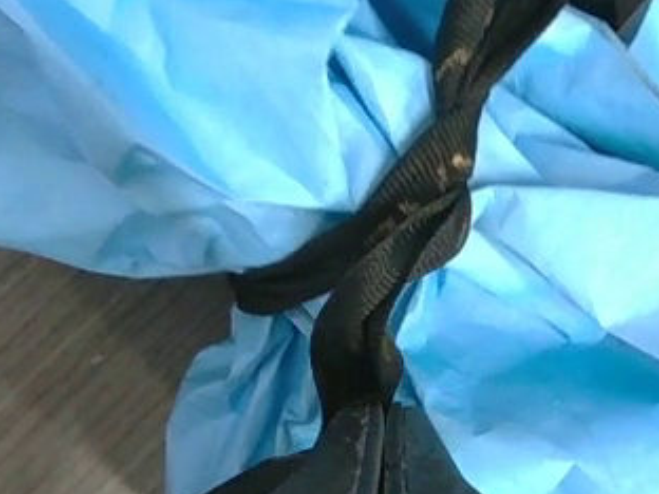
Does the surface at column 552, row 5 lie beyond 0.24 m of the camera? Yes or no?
no
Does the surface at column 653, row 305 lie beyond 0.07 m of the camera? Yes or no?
yes
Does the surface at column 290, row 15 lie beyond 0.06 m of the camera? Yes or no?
yes
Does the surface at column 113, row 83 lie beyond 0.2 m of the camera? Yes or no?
no
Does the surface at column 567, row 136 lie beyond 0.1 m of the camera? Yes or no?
yes
